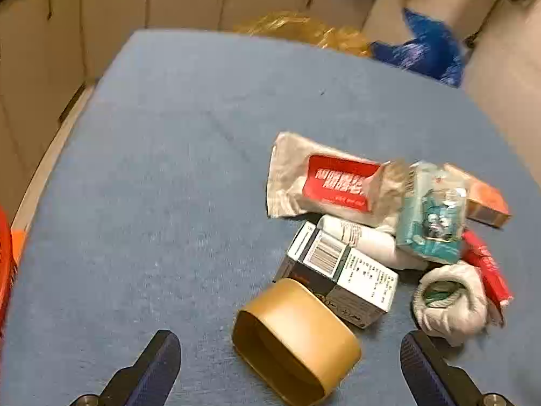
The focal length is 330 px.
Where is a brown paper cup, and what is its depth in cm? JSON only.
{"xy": [296, 350], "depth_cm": 14.6}
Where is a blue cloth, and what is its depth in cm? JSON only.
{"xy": [186, 156], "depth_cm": 28.7}
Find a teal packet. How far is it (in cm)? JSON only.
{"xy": [433, 216], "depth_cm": 24.5}
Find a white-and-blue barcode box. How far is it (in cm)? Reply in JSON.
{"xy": [342, 278], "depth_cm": 21.0}
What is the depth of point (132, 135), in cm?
28.7
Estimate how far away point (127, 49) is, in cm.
38.9
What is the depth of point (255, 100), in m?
0.371
